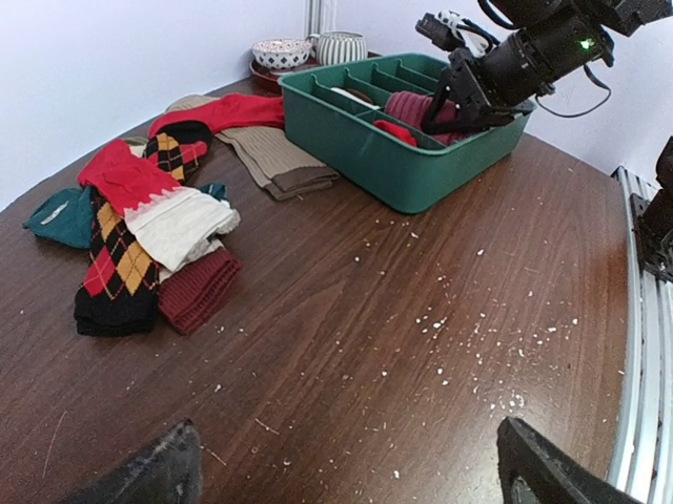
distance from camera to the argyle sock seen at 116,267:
0.258 meters.
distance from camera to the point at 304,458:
0.196 meters.
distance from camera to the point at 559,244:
0.352 meters.
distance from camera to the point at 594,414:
0.220 meters.
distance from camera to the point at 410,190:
0.333 meters.
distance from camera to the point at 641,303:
0.301 meters.
